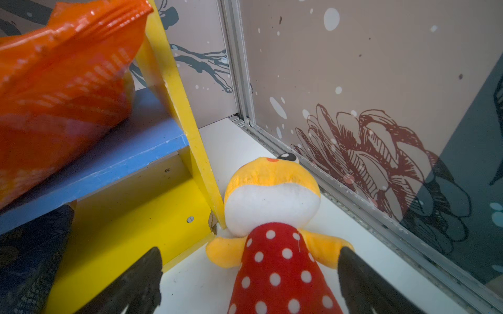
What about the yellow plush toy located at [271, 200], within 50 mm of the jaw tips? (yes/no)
no
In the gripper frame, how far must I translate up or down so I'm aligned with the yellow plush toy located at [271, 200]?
27 mm down
